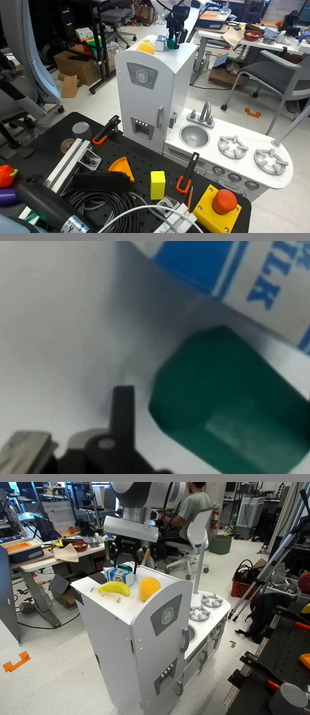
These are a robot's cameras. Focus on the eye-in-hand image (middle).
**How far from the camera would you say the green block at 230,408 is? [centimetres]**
14.5 cm

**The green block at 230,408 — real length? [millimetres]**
55 mm

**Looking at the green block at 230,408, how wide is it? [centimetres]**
3.8 cm

